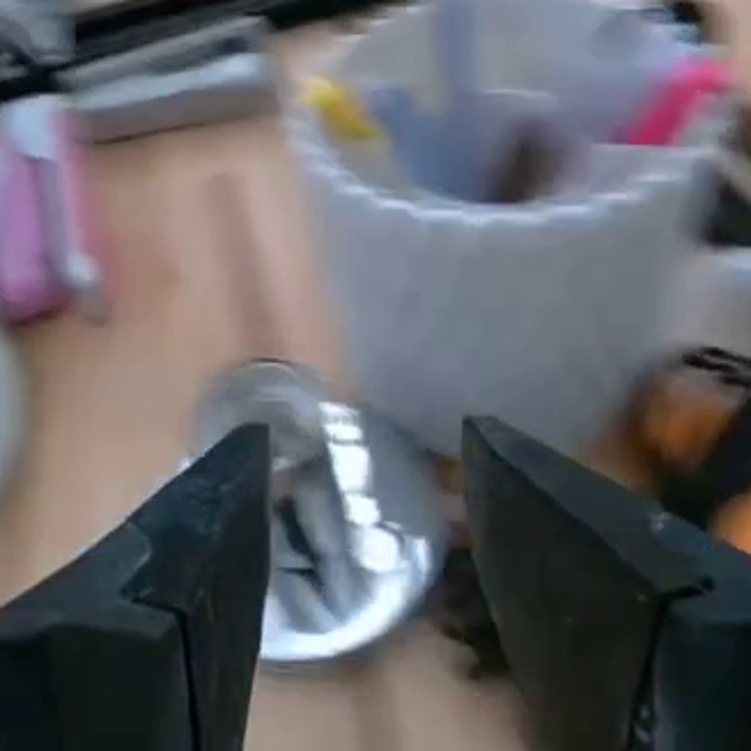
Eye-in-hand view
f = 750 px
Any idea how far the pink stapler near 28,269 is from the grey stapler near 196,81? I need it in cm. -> 16.3 cm.
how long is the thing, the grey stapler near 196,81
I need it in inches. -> 4.5 in.
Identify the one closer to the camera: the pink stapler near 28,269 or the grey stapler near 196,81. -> The pink stapler.
